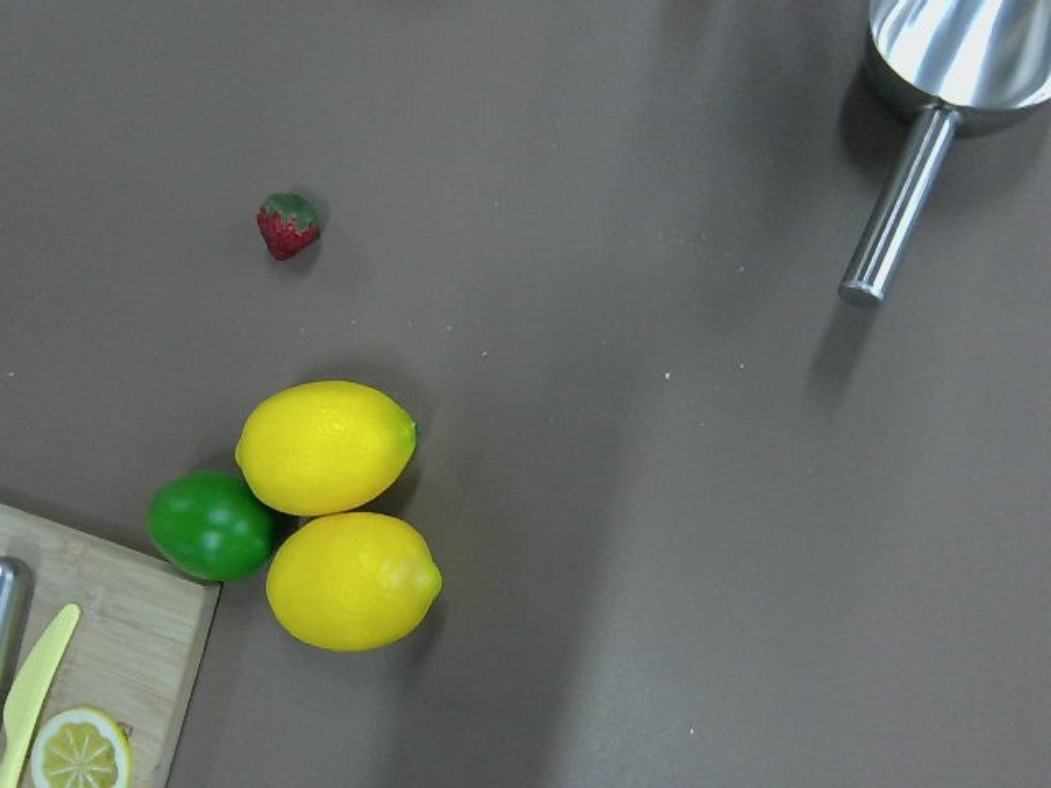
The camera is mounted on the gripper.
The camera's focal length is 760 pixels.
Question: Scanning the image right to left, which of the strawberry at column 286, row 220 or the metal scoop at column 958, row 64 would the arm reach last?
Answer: The strawberry.

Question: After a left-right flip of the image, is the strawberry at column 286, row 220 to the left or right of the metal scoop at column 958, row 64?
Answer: Right.

